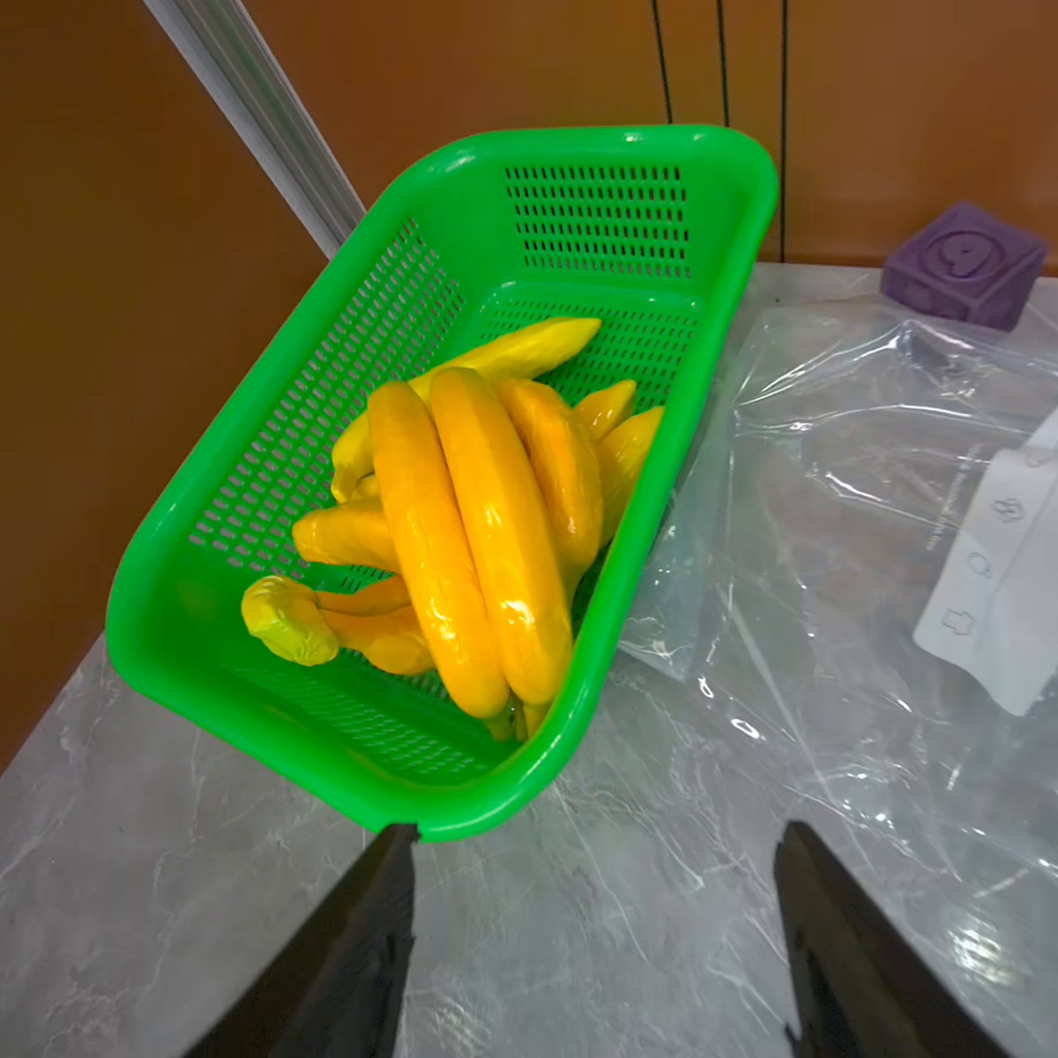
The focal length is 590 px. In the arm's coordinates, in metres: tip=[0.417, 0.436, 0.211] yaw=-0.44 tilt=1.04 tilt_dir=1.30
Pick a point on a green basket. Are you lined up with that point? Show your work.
Green basket: at (317, 404)
Spot straight below the gripper: (721, 894)
Gap right in the image ≈ -0.225 m
Gap up in the image ≈ 0.250 m
Image right, in the arm's axes = (cos(yaw), sin(yaw)) = (cos(-0.44), sin(-0.44)) = (0.905, -0.426)
Image up, in the arm's axes = (-sin(yaw), cos(yaw)) = (0.426, 0.905)
Move = gap right × image right + gap up × image up = -0.225 × (0.905, -0.426) + 0.250 × (0.426, 0.905) = (-0.097, 0.322) m
Target = tip + move = (0.417, 0.436) + (-0.097, 0.322) = (0.320, 0.758) m
Distance to move = √((-0.097)² + 0.322²) = 0.336 m
Lined up (within 0.02 m)? 0.336 ≥ 0.02, so no
